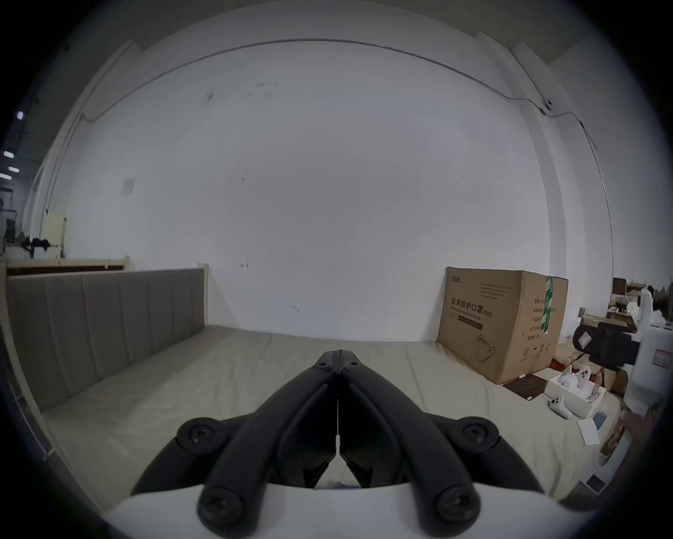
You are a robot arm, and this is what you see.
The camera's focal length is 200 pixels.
Input: What distance separates the point at (470, 120) from the camera? Reply in plain English.
Output: Roughly 1070 millimetres from the viewpoint.
Input: What distance separates the point at (335, 96) from the camera? Reply in plain English.
Output: Roughly 1028 millimetres from the viewpoint.
Input: What distance separates the point at (457, 139) from the camera? Reply in plain English.
Output: Roughly 1077 millimetres from the viewpoint.
Input: What distance separates the point at (343, 246) from the camera? Reply in plain English.
Output: Roughly 1068 millimetres from the viewpoint.
